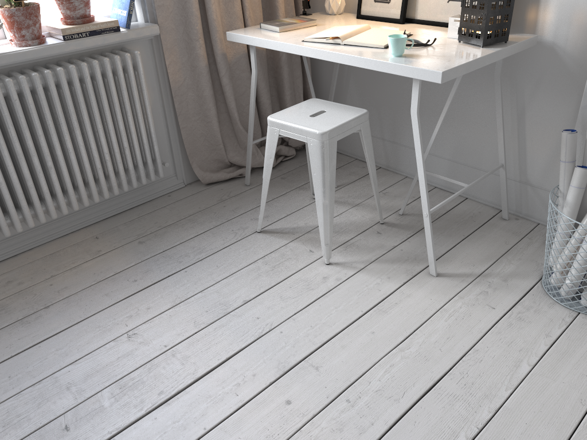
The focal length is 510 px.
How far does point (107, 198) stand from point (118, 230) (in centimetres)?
15

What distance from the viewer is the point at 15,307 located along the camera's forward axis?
1889 mm

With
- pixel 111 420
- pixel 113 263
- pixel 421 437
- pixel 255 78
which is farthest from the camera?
pixel 255 78

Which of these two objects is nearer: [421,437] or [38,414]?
[421,437]

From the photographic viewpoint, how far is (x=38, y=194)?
217 centimetres

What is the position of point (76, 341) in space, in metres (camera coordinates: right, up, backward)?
(-0.73, -0.42, -1.72)

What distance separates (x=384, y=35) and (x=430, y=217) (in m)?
0.73

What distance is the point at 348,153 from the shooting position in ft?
9.61

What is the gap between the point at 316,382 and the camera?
59.9 inches

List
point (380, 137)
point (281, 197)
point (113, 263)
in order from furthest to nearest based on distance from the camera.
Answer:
point (380, 137) → point (281, 197) → point (113, 263)

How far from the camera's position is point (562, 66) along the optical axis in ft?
6.29

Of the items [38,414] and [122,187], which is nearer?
[38,414]

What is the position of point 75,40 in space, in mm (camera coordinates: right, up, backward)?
(-861, 704, -2012)

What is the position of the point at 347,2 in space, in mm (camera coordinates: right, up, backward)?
(270, 1077, -2531)

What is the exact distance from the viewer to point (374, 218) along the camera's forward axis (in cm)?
232

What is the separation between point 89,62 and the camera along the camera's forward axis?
207 centimetres

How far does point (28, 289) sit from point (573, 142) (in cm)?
205

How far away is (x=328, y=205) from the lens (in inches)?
76.4

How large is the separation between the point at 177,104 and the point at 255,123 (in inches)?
17.3

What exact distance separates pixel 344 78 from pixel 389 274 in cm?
125

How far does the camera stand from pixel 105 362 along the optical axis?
163 cm

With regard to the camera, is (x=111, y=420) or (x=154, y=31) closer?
(x=111, y=420)

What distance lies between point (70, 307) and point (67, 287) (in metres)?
0.14
